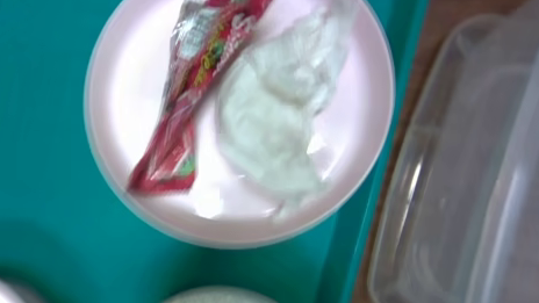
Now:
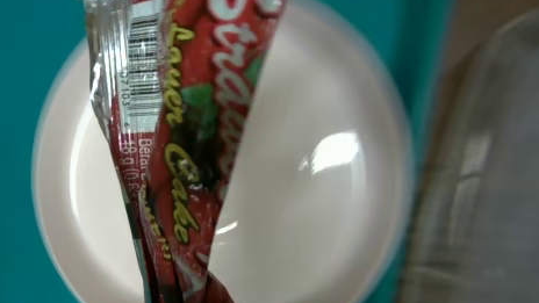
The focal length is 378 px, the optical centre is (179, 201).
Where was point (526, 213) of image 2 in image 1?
[466, 157]
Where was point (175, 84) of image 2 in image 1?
moved
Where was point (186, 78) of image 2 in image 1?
moved
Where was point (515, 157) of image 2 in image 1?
[461, 117]
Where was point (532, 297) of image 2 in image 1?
[466, 218]
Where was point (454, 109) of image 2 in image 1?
[423, 81]
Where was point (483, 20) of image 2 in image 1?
[446, 20]
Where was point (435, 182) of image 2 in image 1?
[406, 132]
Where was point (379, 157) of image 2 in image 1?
[371, 106]
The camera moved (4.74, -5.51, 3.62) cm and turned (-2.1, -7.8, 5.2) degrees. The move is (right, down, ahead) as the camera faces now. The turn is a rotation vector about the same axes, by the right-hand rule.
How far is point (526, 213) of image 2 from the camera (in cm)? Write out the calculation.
Match in image 1: (466, 157)
Lens distortion: too large to triangulate
Depth by eye: about 15.7 cm
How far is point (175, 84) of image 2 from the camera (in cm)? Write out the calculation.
Match in image 1: it moved, so can't triangulate
Depth by eye: about 6.9 cm
